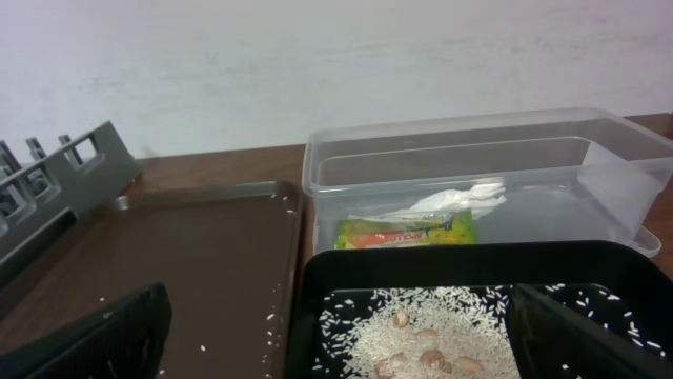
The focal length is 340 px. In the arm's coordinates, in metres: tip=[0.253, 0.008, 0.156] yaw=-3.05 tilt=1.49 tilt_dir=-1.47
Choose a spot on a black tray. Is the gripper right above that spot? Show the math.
Black tray: at (596, 266)
Spot straight below the gripper: below the picture
Error right in the picture ≈ 0.198 m
Error up in the picture ≈ 0.147 m
Picture right, in the arm's axes = (cos(yaw), sin(yaw)) = (cos(-3.05), sin(-3.05)) = (-0.996, -0.091)
Picture up, in the arm's axes = (-sin(yaw), cos(yaw)) = (0.091, -0.996)
Move = error right * picture right + error up * picture up = 0.198 * (-0.996, -0.091) + 0.147 * (0.091, -0.996) = (-0.184, -0.164) m
Target = tip + move = (0.253, 0.008) + (-0.184, -0.164) = (0.069, -0.156) m
Length of the move = sqrt((-0.184)^2 + (-0.164)^2) = 0.246 m
Lined up (within 0.02 m)? 0.246 >= 0.02, so no
